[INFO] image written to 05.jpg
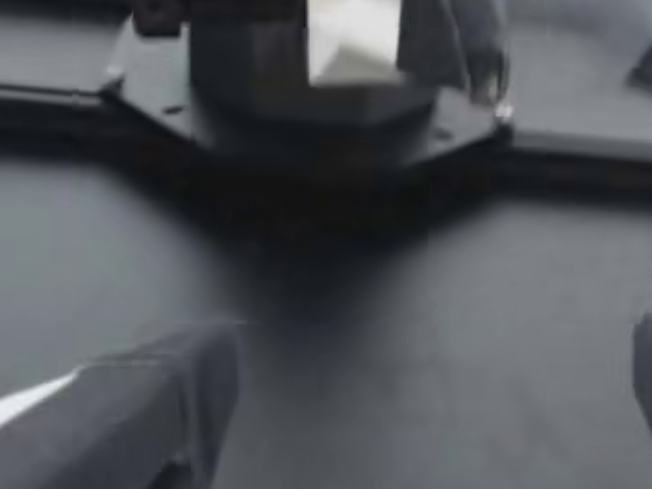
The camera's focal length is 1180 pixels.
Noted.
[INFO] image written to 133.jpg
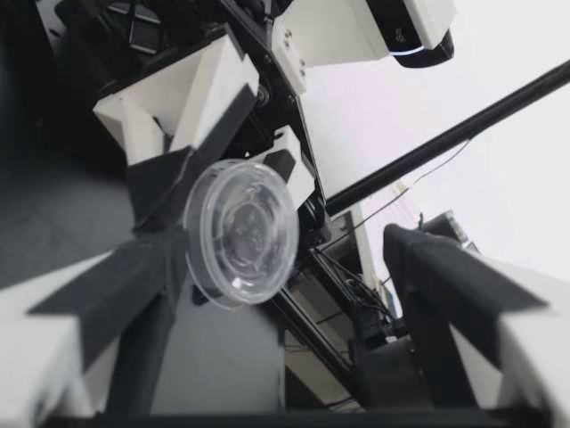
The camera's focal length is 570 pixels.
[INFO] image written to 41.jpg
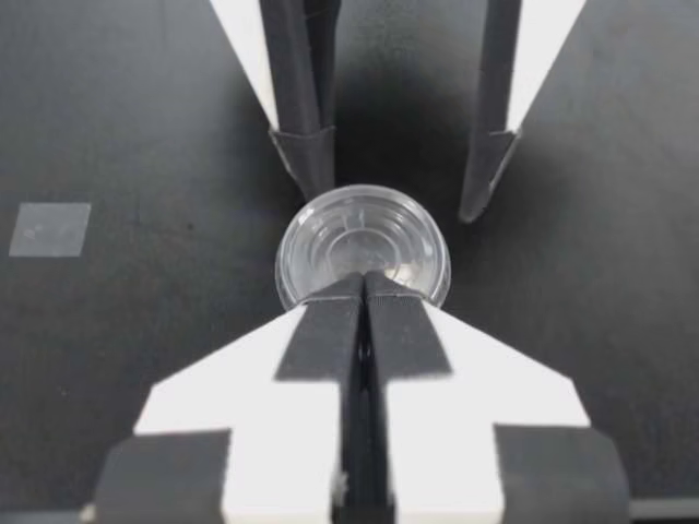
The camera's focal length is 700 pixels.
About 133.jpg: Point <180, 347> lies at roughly 17.4 inches from the camera.
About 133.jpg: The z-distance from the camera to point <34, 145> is 16.2 inches.
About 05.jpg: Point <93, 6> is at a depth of 28.0 inches.
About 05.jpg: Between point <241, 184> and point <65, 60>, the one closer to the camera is point <241, 184>.
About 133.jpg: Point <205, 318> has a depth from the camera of 19.5 inches.
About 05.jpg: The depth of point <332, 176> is 21.3 inches.
